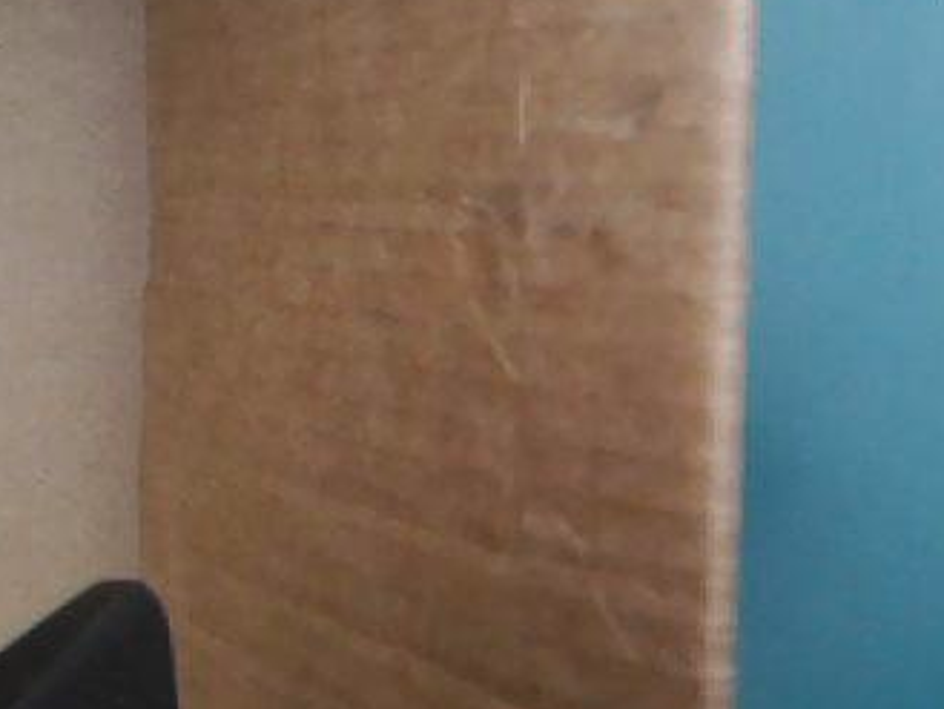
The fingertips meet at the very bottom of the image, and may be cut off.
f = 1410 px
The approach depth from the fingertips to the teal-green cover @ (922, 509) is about 3.1 in.
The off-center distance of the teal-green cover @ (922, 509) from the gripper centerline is 1.9 in to the right.
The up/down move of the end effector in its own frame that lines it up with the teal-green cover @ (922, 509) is 1.1 in down.
